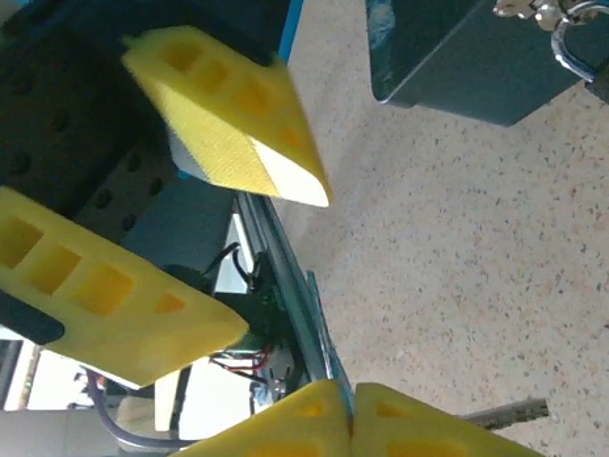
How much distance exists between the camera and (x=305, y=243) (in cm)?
51.9

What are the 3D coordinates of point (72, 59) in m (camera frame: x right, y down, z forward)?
(-0.065, -0.047, 0.148)

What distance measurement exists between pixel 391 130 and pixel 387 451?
1.066 ft

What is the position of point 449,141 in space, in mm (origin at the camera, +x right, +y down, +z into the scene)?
(87, -52, 302)

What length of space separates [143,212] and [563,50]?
0.160 metres

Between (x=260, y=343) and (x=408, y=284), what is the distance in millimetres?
259

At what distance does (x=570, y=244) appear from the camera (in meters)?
0.210

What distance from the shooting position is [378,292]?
36.5 cm

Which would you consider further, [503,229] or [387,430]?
[503,229]

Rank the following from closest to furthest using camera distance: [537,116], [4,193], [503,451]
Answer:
[503,451] < [4,193] < [537,116]

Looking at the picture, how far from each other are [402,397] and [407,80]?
16.0 centimetres

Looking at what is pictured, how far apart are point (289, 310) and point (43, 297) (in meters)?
0.437

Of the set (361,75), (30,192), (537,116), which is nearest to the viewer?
(30,192)

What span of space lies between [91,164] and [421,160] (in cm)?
22.0

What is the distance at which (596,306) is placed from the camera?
195mm

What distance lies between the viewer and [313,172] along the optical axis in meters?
0.129

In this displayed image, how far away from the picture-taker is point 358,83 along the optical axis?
0.439 metres

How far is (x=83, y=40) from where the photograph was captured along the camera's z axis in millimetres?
143

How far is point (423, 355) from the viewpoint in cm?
30.5

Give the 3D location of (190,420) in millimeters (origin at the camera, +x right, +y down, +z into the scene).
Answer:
(-212, 362, 989)

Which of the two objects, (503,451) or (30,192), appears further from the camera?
(30,192)

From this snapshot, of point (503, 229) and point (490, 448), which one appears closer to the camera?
point (490, 448)

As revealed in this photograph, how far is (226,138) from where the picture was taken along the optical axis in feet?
0.458
